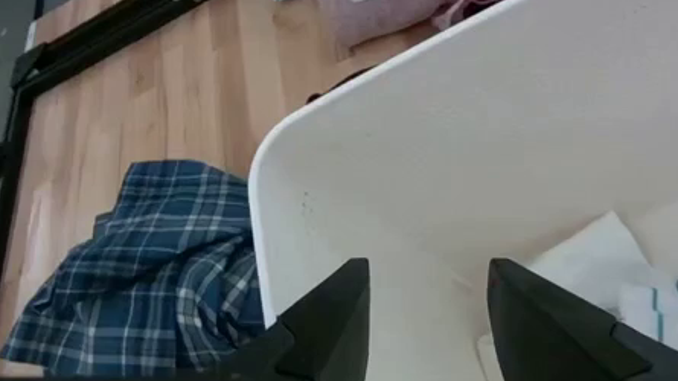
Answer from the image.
Which direction, left or right, aligns the end effector with the plaid shirt seen at (151, 273)? Return JSON. -> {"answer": "left"}
What's the distance to the plaid shirt seen at (151, 273) from the camera position in centimetres? Return JSON. -> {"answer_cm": 35.3}
